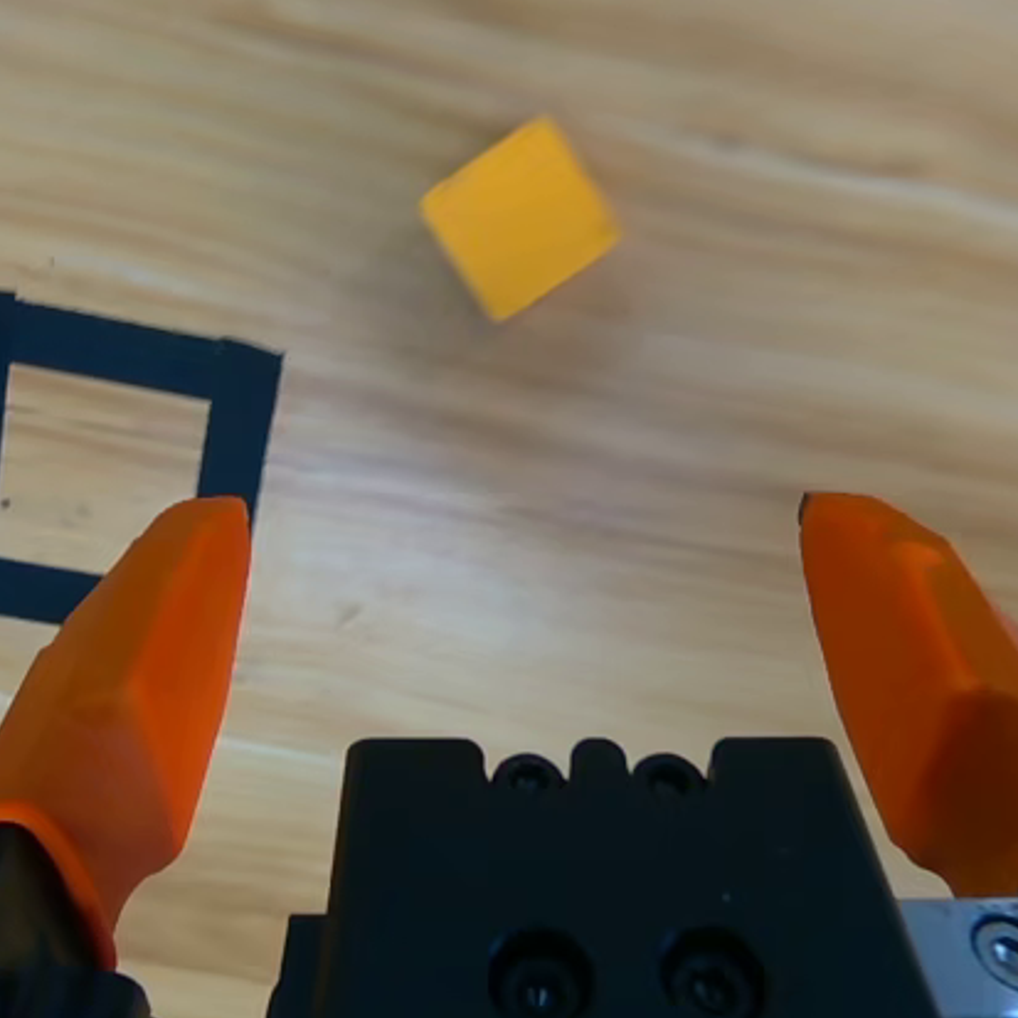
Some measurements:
<question>Is the yellow cube or is the tape square the farther one from the camera?</question>
<answer>tape square</answer>
<question>How about the yellow cube, does it exceed 8 cm across? Answer yes or no.</question>
<answer>No</answer>
